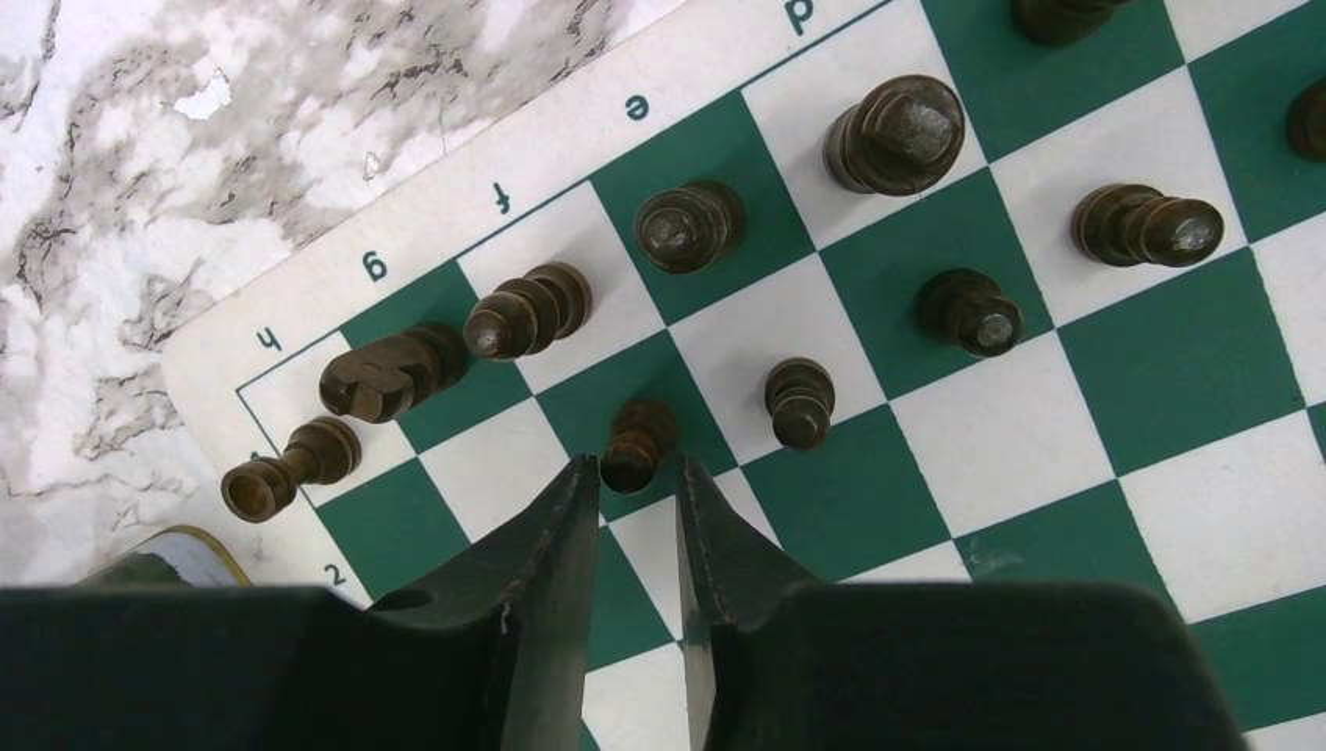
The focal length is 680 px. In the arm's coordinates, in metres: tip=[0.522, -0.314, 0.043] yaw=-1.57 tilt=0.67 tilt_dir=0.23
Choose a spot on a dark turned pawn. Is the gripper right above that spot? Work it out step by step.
Dark turned pawn: pixel (319, 457)
Going straight down, the gripper lands at: (636, 469)
Error right in the image ≈ -0.080 m
Error up in the image ≈ -0.003 m
Image right, in the arm's axes = (cos(yaw), sin(yaw)) = (cos(-1.57), sin(-1.57)) = (0.001, -1.000)
Image up, in the arm's axes = (-sin(yaw), cos(yaw)) = (1.000, 0.001)
Move = error right · image right + error up · image up = -0.080 · (0.001, -1.000) + (-0.003) · (1.000, 0.001) = (-0.003, 0.080) m
New position = tip + move = (0.522, -0.314) + (-0.003, 0.080) = (0.519, -0.234) m
Length of the move = √((-0.003)² + 0.080²) = 0.080 m
Lined up (within 0.02 m)? 0.080 ≥ 0.02, so no
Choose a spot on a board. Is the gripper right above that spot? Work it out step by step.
Board: pixel (1103, 454)
Going straight down, the gripper lands at: (636, 469)
Error right in the image ≈ 0.100 m
Error up in the image ≈ 0.004 m
Image right, in the arm's axes = (cos(yaw), sin(yaw)) = (cos(-1.57), sin(-1.57)) = (0.001, -1.000)
Image up, in the arm's axes = (-sin(yaw), cos(yaw)) = (1.000, 0.001)
Move = error right · image right + error up · image up = 0.100 · (0.001, -1.000) + 0.004 · (1.000, 0.001) = (0.004, -0.100) m
New position = tip + move = (0.522, -0.314) + (0.004, -0.100) = (0.526, -0.414) m
Length of the move = √(0.004² + (-0.100)²) = 0.100 m
Lined up (within 0.02 m)? 0.100 ≥ 0.02, so no
